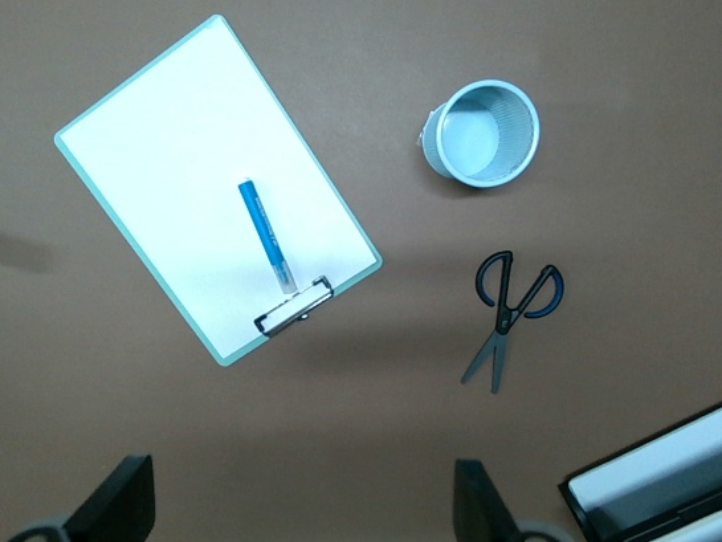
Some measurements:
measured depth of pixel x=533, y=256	56.9 cm
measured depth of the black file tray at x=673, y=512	51.9 cm
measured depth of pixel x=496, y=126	53.5 cm
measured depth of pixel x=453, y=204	55.8 cm
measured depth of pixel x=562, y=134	54.8 cm
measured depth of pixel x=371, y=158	54.7 cm
